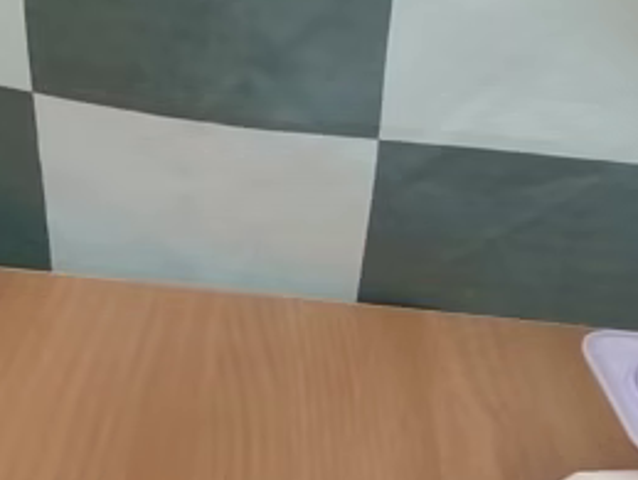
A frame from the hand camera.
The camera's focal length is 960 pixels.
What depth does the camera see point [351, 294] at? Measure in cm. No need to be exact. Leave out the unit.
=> 46
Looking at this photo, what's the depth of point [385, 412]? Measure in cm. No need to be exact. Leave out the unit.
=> 38
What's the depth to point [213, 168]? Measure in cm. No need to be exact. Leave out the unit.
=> 44
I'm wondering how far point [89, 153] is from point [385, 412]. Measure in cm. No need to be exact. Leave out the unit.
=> 18
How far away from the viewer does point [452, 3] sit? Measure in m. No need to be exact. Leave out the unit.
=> 0.42
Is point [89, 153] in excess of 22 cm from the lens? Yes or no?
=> yes
